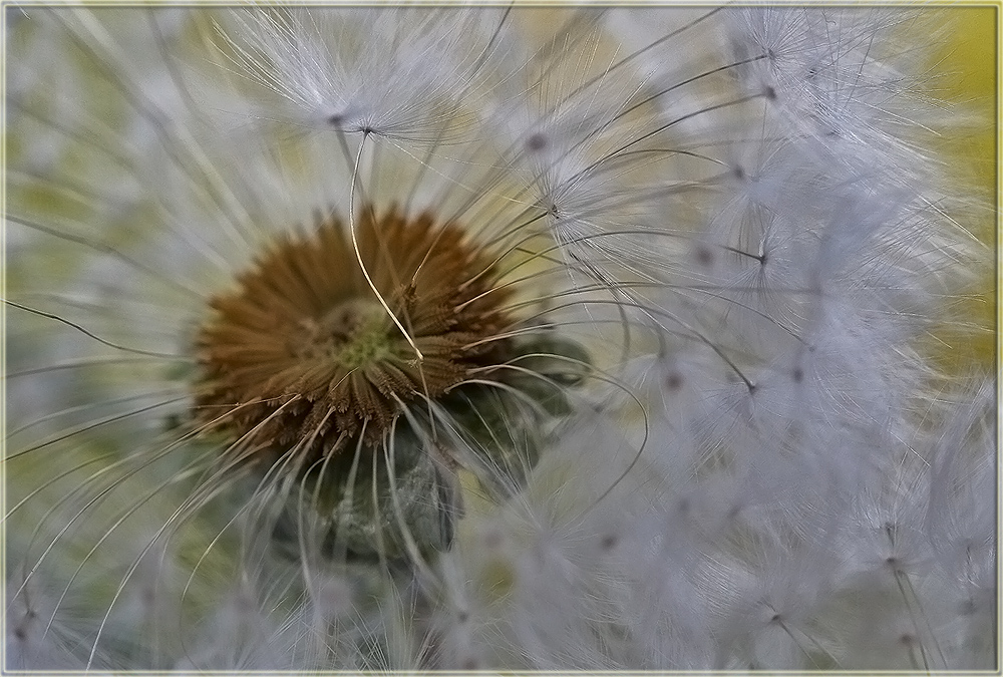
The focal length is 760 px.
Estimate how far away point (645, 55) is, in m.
0.030
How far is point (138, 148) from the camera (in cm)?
3.3
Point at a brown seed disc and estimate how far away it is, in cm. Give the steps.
Location: (345, 333)
Edges: (195, 396), (492, 270)
Size in pixels = √((492 - 195)² + (396 - 270)²) = 323 px
Physical size ≈ 1.4 cm
Depth = focal length × physical size / size in pixels = 760 × 1.4 / 323 = 3.3 cm
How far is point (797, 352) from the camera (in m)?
0.029
